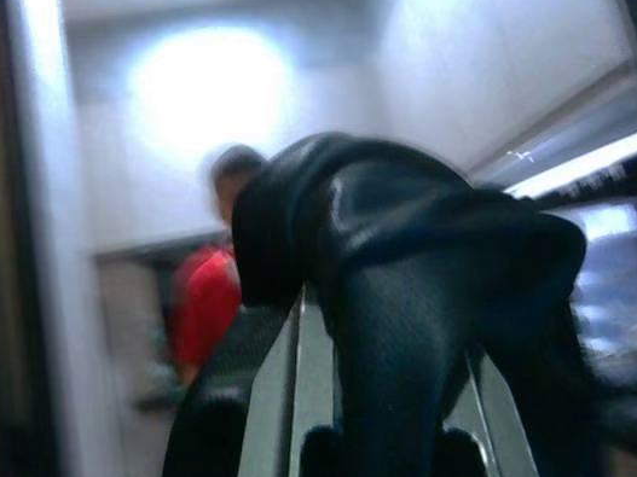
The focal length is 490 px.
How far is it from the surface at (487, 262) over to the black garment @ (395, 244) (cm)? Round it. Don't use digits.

two centimetres

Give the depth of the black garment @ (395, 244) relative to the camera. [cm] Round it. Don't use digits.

eight centimetres

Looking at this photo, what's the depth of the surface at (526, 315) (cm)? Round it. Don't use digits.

nine centimetres

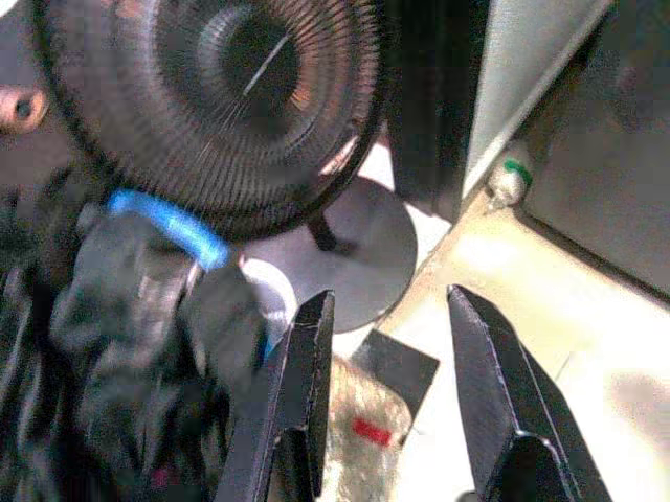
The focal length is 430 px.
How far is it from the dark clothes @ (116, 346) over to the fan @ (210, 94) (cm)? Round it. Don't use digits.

twenty-four centimetres

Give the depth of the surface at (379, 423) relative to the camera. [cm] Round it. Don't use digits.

fifty-two centimetres

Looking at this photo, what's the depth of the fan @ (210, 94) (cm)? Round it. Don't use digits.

thirty-nine centimetres

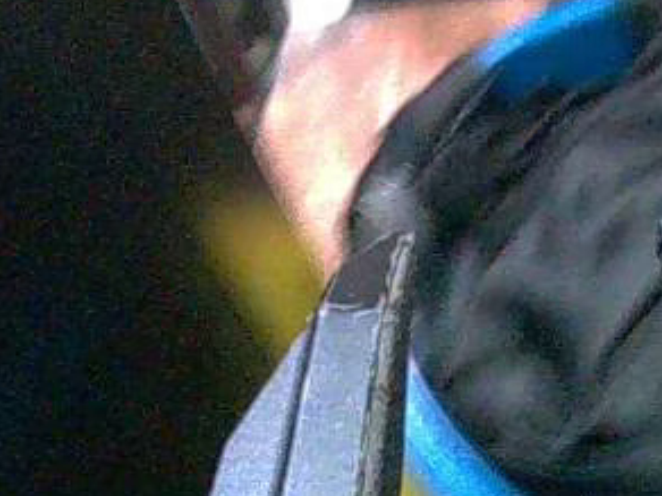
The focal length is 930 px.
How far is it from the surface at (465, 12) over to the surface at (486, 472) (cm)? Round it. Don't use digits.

ninety-one centimetres

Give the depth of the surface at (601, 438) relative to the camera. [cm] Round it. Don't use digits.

twenty-nine centimetres

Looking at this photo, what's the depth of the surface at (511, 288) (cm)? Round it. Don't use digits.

thirty-two centimetres

